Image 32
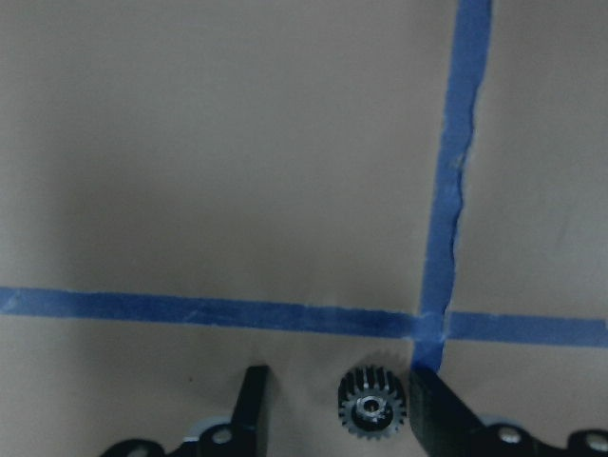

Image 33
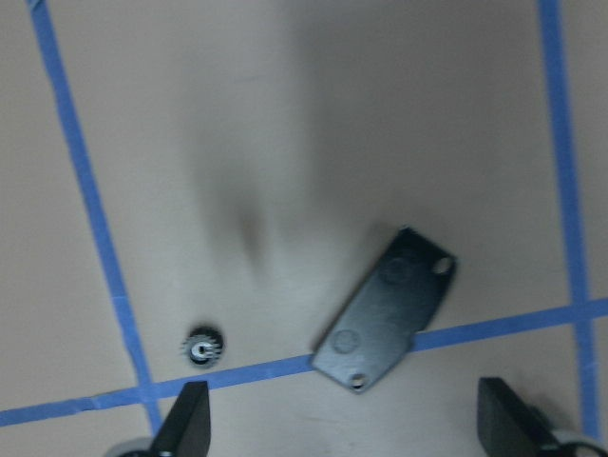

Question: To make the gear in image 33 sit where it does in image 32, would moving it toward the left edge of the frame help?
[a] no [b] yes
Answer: [a]

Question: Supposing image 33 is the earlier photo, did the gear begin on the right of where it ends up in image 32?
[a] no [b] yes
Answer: [a]

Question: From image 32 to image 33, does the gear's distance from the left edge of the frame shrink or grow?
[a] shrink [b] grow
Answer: [a]

